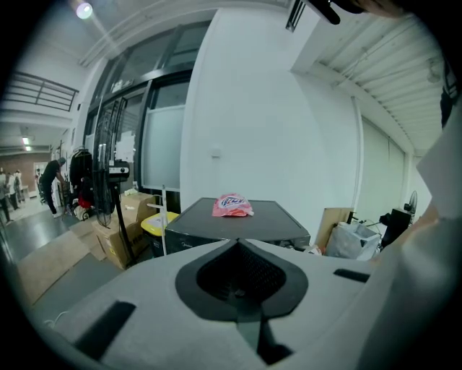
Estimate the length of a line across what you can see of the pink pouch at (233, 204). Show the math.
True span: about 20.8 cm
Opposite edges: (214, 204), (250, 204)
Span in the image = 250 - 214 = 36 px
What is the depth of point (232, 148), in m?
1.024
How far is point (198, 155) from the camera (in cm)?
104.1
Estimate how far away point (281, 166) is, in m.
1.039
